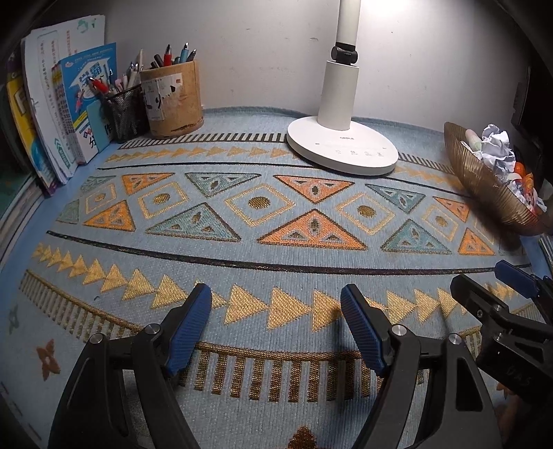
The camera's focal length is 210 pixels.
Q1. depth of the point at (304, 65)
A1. ~26.7 centimetres.

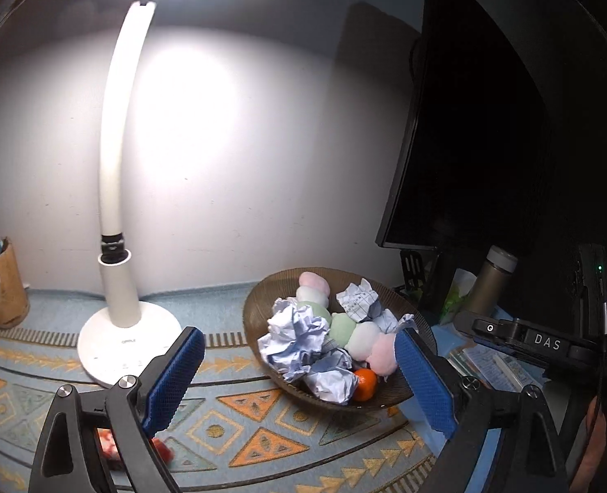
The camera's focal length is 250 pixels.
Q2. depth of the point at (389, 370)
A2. ~25.3 centimetres.

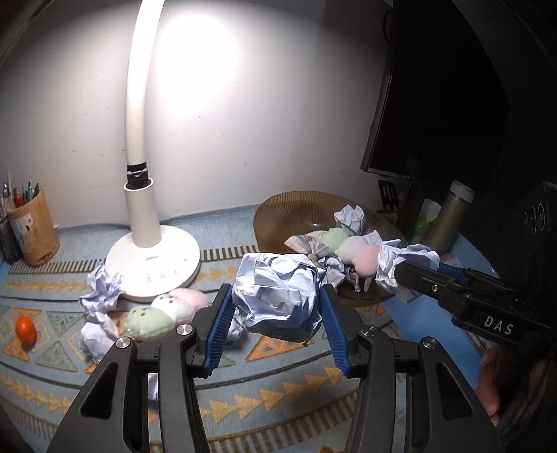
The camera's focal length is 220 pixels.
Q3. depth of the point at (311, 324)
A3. ~11.1 centimetres.

